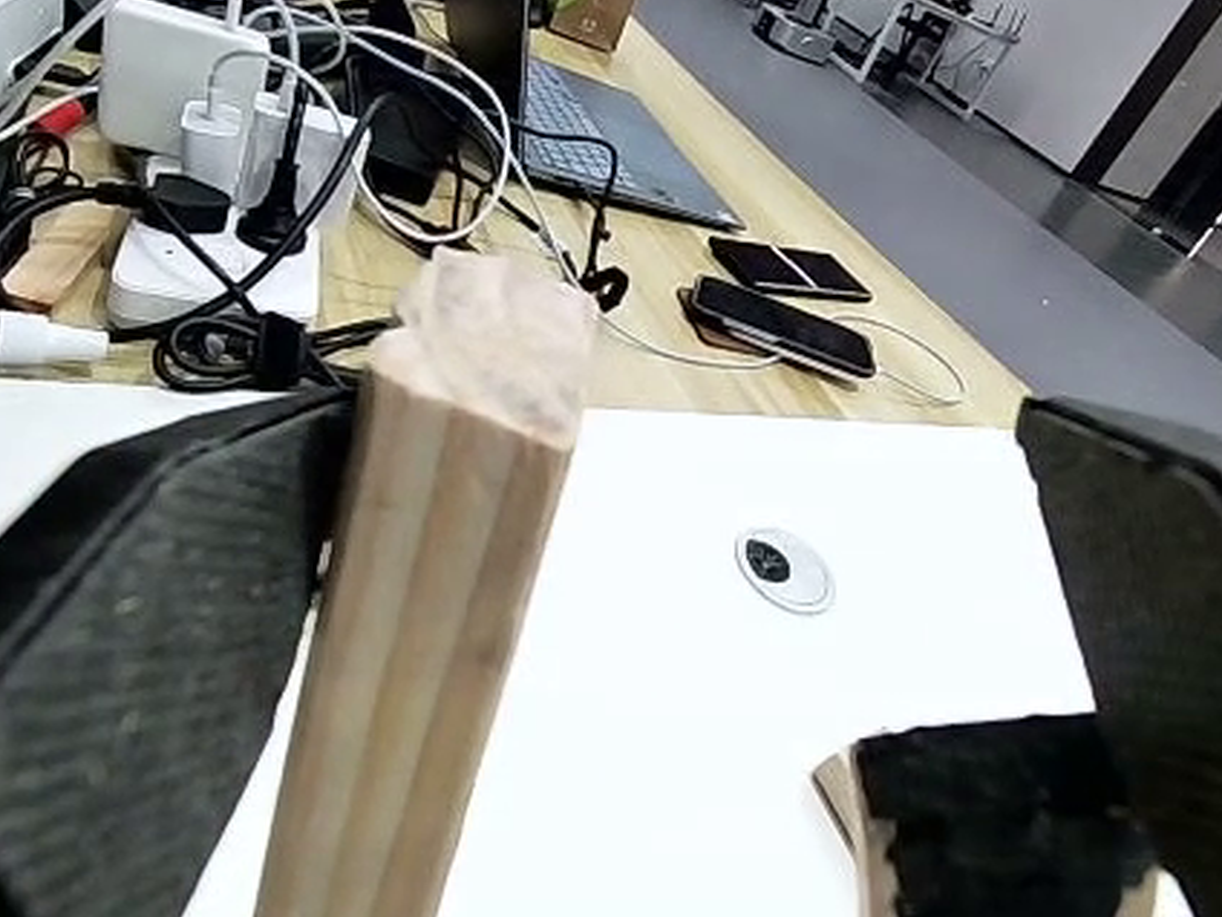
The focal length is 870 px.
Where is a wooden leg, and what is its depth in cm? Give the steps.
Position in the image: (471, 413)
Opposite edges: (316, 648), (499, 686)
Span in the image = sqrt((499 - 316)^2 + (686 - 648)^2) = 187 px
Real span ≈ 1.9 cm
Depth = focal length * real span / span in the image = 870 * 1.9 / 187 = 8.8 cm
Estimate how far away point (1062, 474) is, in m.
0.089
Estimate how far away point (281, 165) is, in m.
0.460
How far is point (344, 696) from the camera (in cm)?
9.3
